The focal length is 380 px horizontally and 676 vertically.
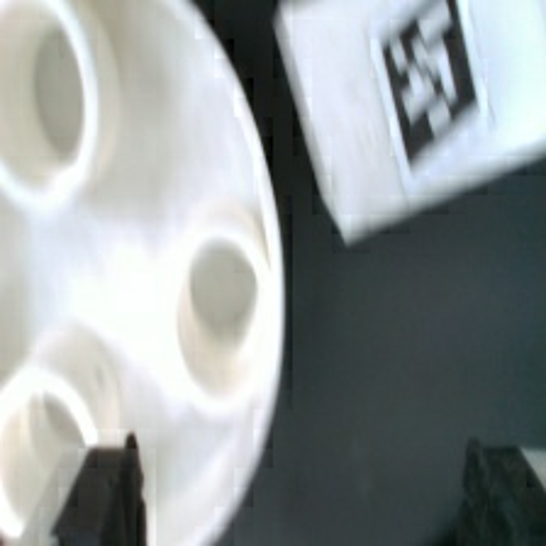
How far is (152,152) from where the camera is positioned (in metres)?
0.124

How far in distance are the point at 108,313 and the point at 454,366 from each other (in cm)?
12.9

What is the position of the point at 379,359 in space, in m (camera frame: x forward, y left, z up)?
(0.149, -0.039, -0.020)

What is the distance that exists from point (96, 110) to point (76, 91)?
0.092 feet

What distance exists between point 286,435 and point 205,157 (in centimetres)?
6.8

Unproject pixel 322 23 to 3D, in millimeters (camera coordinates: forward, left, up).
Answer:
(95, -11, 34)

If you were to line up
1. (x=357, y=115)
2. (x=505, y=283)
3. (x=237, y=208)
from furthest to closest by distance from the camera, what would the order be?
(x=505, y=283) > (x=237, y=208) > (x=357, y=115)

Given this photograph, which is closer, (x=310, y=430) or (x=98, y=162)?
(x=98, y=162)

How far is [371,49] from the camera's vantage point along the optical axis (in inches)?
3.82

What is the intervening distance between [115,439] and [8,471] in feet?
0.106

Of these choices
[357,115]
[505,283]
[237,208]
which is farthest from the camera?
[505,283]

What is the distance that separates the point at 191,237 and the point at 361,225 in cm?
4.7

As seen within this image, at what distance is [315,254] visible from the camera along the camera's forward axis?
0.141 metres

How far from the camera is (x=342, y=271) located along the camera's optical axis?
0.142 metres

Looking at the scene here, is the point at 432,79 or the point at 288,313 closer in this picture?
the point at 432,79

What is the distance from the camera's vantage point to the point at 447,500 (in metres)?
0.160

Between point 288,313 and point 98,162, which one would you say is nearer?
point 98,162

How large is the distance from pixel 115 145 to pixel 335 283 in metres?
0.080

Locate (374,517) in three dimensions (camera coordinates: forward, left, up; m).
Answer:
(0.159, -0.040, -0.058)

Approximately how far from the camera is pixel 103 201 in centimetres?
12.5

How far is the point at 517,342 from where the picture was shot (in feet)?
0.498

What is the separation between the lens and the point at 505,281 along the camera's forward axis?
14.8cm

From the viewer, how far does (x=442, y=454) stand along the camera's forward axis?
15.7 centimetres
